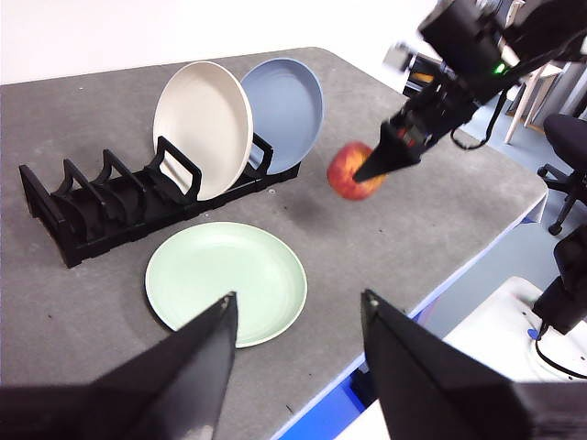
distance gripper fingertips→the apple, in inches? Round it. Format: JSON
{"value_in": 17}

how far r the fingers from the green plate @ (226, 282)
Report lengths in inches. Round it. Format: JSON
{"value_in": 17}

